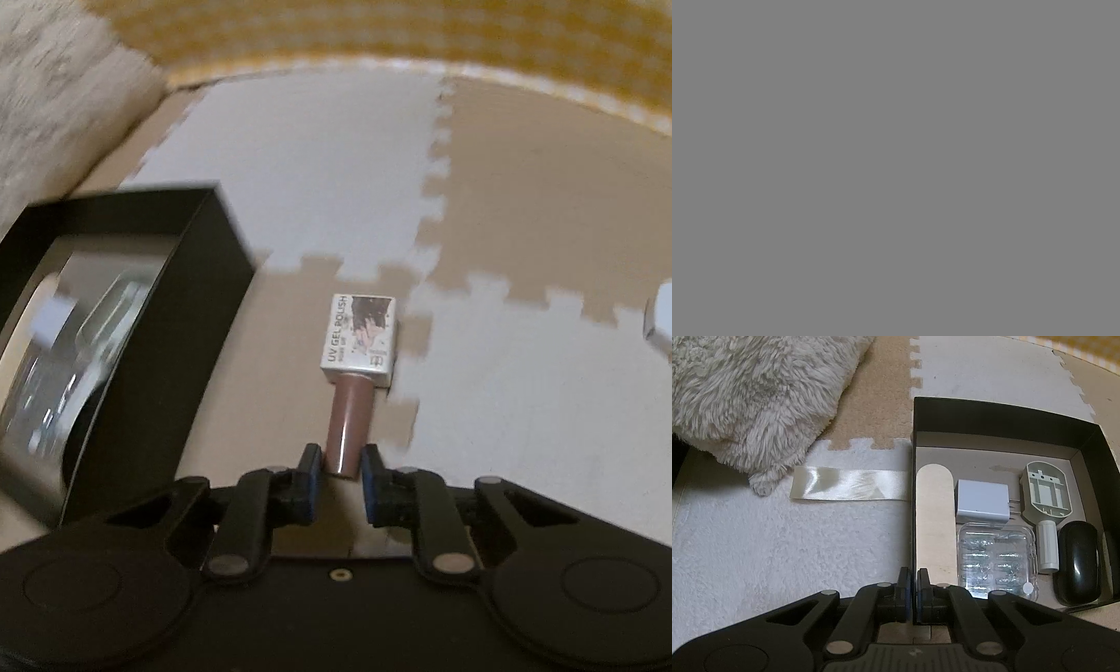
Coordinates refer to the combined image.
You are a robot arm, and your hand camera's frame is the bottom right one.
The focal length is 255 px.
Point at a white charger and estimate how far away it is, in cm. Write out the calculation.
Position in the image: (981, 501)
Endpoints: (981, 481), (982, 523)
Span in the image = √((982 - 981)² + (523 - 481)²) = 42 px
Actual span ≈ 3.6 cm
Depth = focal length × actual span / span in the image = 255 × 3.6 / 42 = 21.9 cm
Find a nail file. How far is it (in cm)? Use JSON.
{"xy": [936, 518], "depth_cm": 21.1}
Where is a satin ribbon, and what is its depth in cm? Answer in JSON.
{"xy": [851, 487], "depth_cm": 23.3}
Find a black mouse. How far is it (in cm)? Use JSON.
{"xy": [1077, 562], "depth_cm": 18.8}
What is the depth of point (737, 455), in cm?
18.1
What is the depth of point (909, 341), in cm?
34.9
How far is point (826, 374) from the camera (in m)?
0.210
